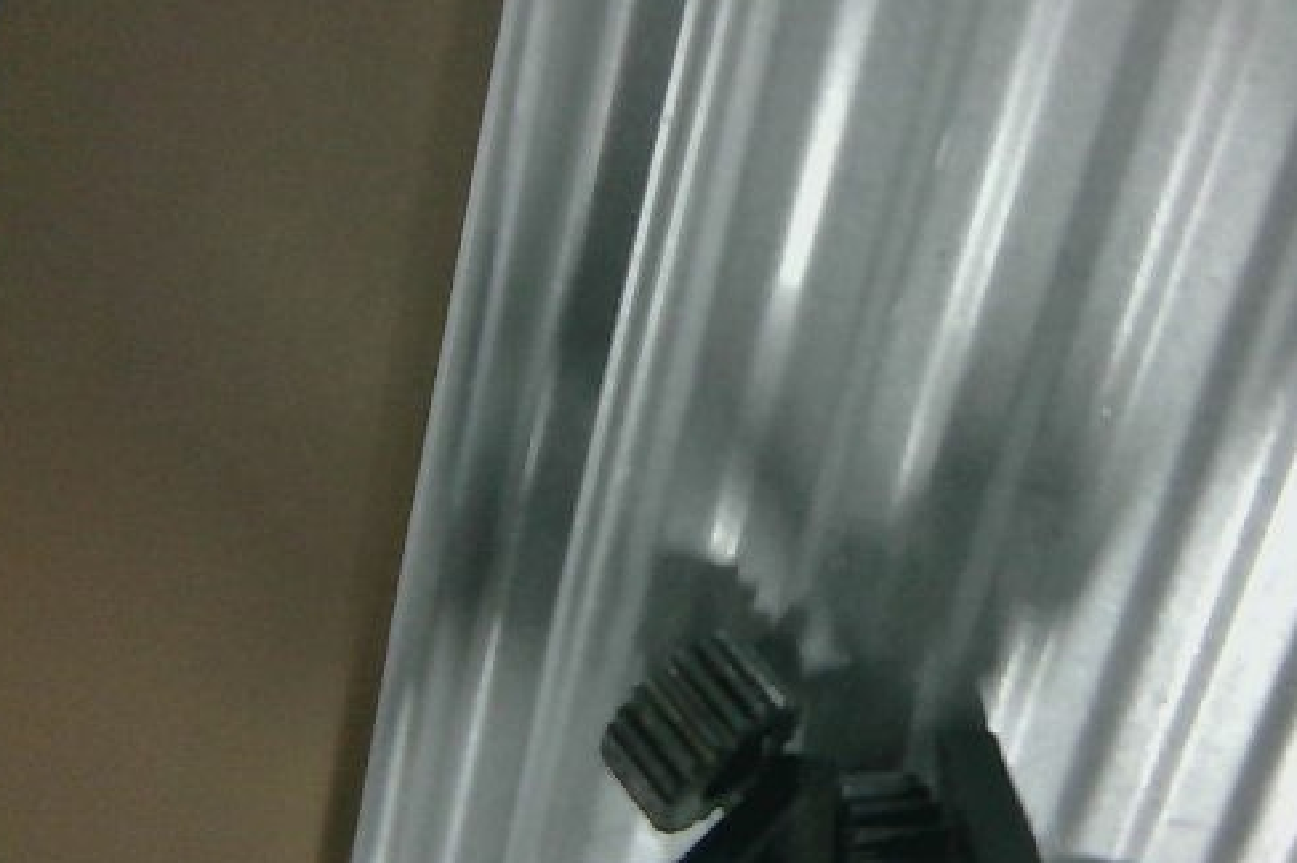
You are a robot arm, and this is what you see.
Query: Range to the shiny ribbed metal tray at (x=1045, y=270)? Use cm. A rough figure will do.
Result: 14 cm
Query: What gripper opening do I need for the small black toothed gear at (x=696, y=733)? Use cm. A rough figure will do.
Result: 2 cm
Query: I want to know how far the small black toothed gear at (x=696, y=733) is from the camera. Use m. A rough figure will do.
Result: 0.14 m
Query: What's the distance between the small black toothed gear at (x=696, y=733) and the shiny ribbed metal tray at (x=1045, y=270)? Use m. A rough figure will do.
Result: 0.06 m
